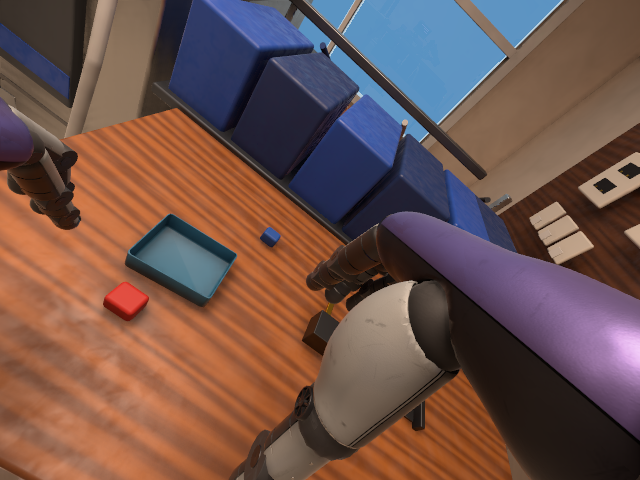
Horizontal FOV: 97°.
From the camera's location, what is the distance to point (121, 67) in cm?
107.1

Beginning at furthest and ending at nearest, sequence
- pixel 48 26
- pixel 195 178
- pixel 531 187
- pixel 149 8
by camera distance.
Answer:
pixel 531 187 → pixel 48 26 → pixel 149 8 → pixel 195 178

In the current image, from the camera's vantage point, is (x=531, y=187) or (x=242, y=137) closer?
(x=242, y=137)

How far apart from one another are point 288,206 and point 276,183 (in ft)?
0.324

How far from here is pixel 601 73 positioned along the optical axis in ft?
9.234

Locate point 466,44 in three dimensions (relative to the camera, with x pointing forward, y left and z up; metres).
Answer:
(2.936, -1.505, 2.009)

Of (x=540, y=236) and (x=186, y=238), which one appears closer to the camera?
(x=186, y=238)

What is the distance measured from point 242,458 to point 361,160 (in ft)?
2.753

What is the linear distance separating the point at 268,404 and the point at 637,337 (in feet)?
2.174

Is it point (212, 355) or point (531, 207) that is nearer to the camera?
point (212, 355)

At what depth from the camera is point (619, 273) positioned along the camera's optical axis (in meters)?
1.348

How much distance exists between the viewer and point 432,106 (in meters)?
3.325

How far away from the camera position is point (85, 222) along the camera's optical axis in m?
0.610

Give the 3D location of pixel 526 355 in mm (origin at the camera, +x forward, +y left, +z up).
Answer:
(80, -58, -32)

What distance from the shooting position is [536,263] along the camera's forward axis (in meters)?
0.101

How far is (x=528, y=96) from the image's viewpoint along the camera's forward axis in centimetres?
307.6

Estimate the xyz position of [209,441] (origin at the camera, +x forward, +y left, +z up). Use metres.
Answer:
(0.517, 0.200, -0.365)

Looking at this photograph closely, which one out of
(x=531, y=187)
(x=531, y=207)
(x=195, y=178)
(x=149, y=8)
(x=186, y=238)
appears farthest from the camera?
(x=531, y=187)

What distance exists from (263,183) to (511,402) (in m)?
1.031

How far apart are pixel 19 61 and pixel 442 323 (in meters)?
1.763

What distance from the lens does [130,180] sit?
28.81 inches

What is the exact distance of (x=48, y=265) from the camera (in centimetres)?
52.9

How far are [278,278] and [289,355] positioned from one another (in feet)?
0.712
